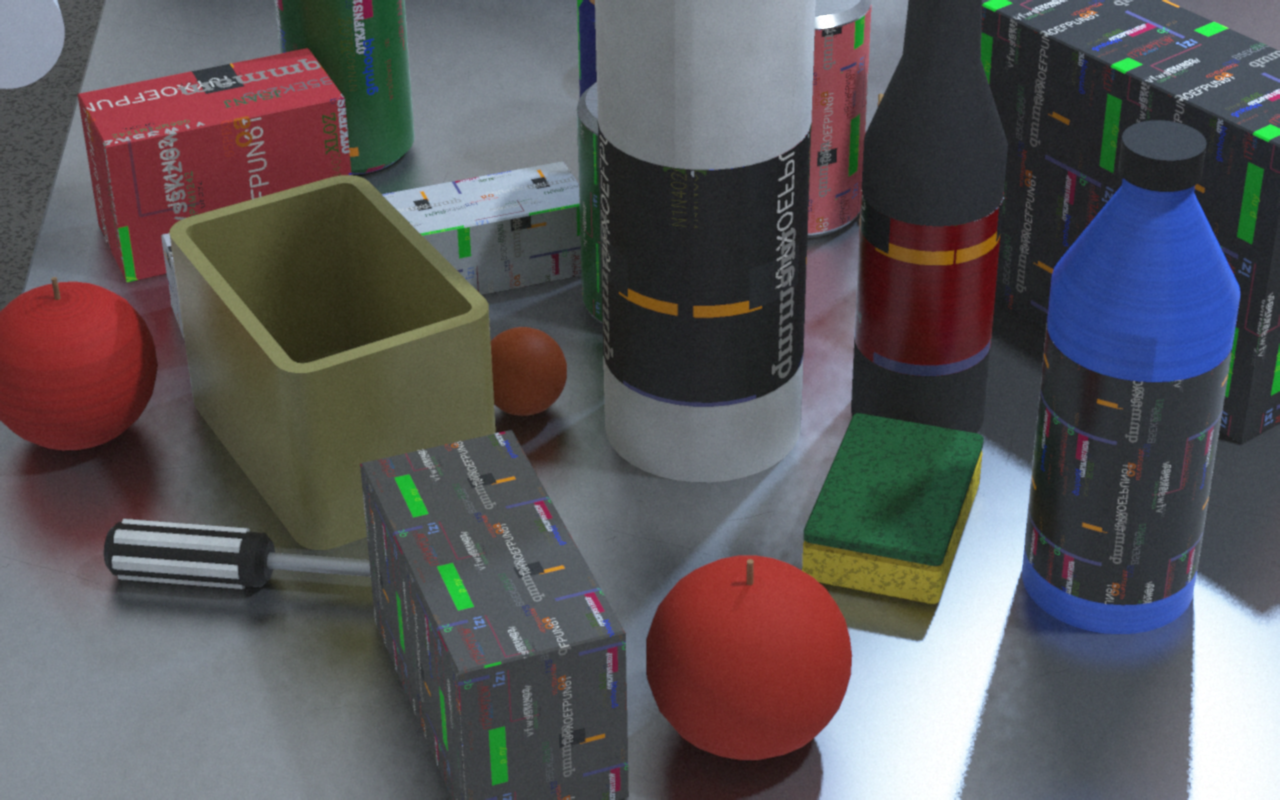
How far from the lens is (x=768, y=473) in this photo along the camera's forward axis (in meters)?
1.05

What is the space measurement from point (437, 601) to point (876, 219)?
0.27 meters

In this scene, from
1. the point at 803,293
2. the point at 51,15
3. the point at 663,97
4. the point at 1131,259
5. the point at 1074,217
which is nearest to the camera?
the point at 1131,259

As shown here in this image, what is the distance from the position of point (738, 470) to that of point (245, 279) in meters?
0.24

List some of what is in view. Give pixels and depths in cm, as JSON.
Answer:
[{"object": "bin", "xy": [316, 306], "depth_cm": 110.6}]

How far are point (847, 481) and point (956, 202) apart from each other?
0.406 feet

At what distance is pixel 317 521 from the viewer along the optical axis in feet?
3.27

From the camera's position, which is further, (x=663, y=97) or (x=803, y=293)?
(x=803, y=293)

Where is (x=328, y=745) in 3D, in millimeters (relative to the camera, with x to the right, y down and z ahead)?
(-118, 131, 908)

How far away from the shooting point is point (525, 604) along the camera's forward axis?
33.44 inches

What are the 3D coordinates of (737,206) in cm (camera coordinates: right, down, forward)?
(3.9, -7.8, 96.5)

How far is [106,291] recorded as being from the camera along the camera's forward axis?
1054 mm

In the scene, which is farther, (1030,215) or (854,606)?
(1030,215)

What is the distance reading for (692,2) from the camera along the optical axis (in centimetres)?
91.2

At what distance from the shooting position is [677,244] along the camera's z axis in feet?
3.20

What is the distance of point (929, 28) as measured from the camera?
0.96 meters

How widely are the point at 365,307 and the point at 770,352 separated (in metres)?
0.21

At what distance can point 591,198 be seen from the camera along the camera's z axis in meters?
1.10
